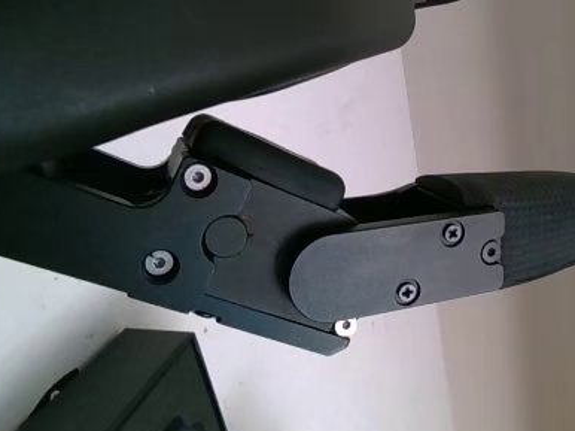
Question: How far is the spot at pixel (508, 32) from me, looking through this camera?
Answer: 42 cm.

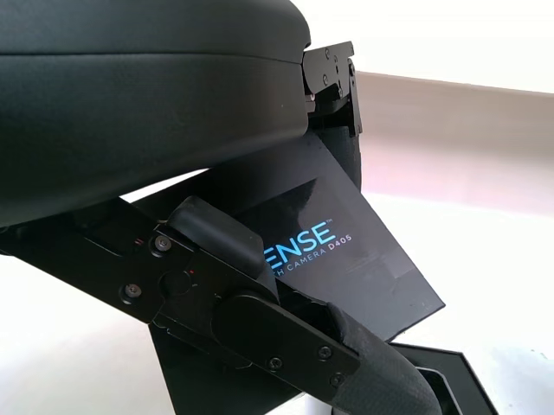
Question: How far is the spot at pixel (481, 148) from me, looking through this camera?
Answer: 46 cm.

